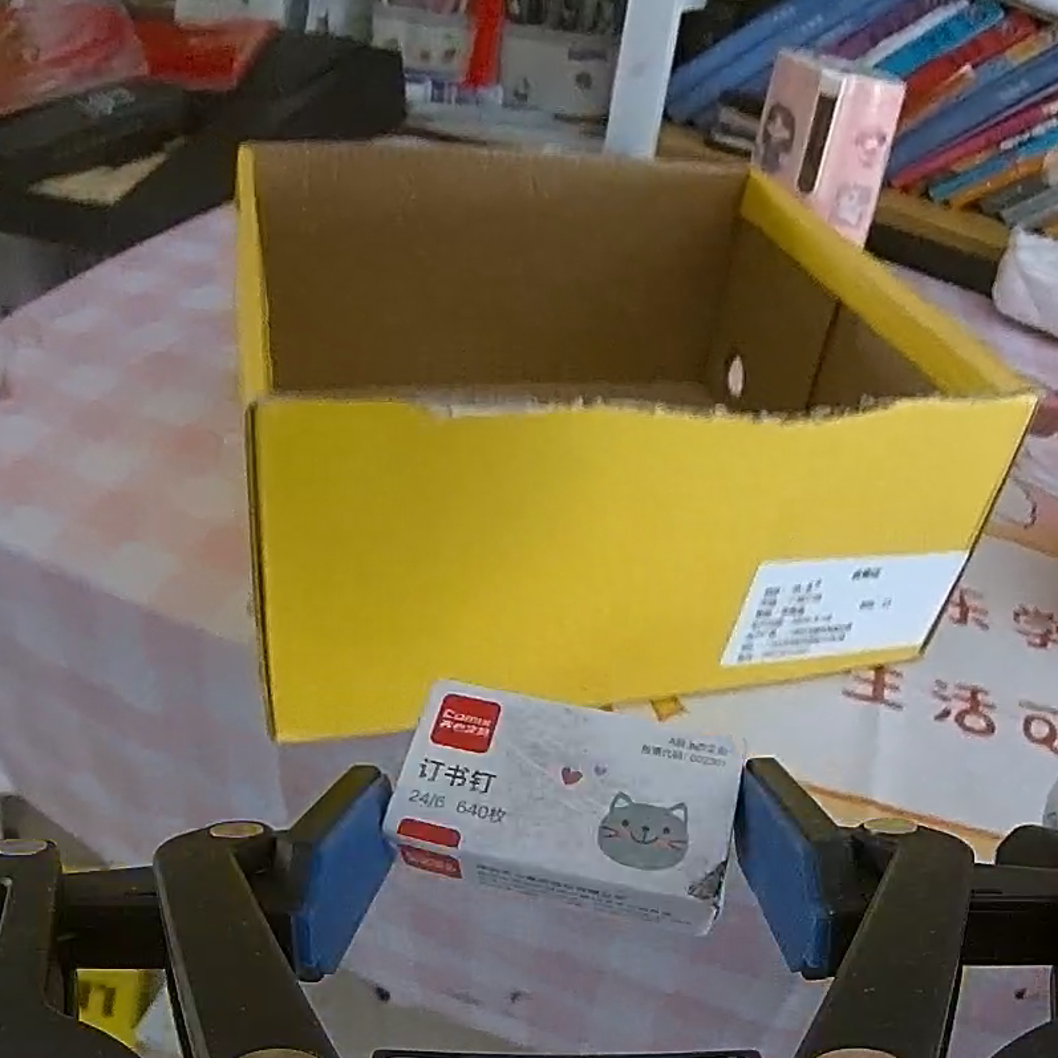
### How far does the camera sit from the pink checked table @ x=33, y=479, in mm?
approx. 358 millimeters

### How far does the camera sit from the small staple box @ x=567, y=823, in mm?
approx. 137 millimeters

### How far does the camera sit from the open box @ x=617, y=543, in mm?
approx. 274 millimeters

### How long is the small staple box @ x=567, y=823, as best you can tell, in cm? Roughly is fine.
approx. 5 centimeters

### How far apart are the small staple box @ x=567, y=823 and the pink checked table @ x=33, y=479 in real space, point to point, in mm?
approx. 316 millimeters

